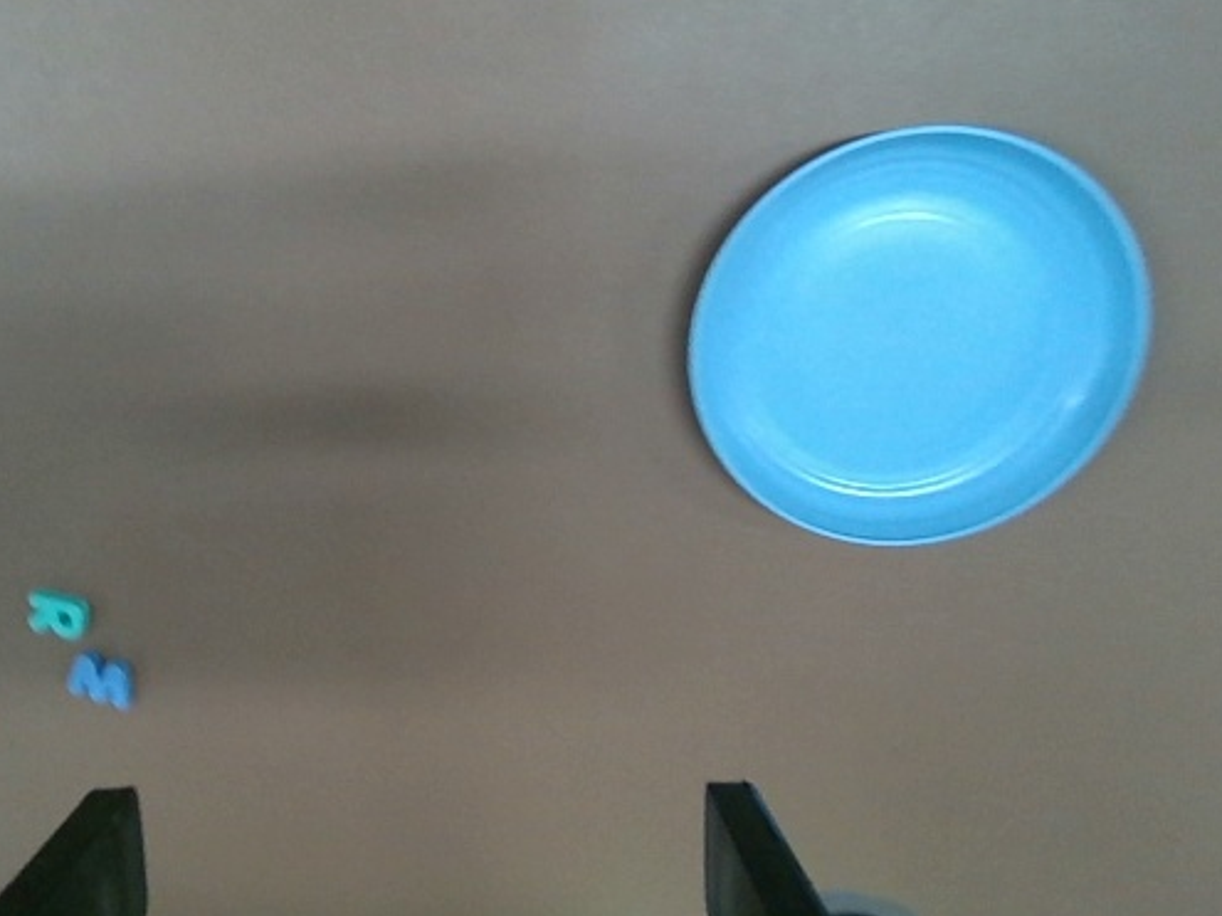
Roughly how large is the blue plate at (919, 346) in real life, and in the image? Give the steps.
Real size ≈ 19.8 cm
Opposite edges: (692, 335), (1146, 335)
Size in the image = 1146 - 692 = 454 px
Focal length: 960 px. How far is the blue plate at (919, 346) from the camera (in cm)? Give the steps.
Distance from the camera = focal length * real size / size in the image = 960 * 19.8 / 454 = 41.9 cm
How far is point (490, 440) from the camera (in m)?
0.504
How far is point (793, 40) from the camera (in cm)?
41.7
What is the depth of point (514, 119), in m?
0.445
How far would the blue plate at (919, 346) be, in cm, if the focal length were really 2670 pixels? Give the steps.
Distance from the camera = focal length * real size / size in the image = 2670 * 19.8 / 454 = 116.4 cm
